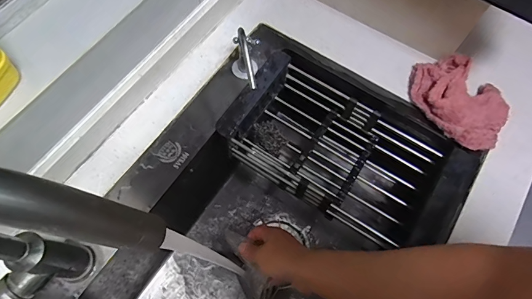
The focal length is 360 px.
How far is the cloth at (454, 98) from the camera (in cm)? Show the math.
Endpoints: (415, 64), (494, 147)
Physical size ~ 18.7 cm
Apparent size = sqrt((494 - 415)**2 + (147 - 64)**2) = 115 px
Depth = focal length * physical size / apparent size = 360 * 18.7 / 115 = 58.5 cm
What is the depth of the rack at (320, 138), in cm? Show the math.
Endpoints: (242, 90), (423, 204)
Physical size ~ 36.5 cm
Apparent size = sqrt((423 - 242)**2 + (204 - 90)**2) = 214 px
Depth = focal length * physical size / apparent size = 360 * 36.5 / 214 = 61.4 cm
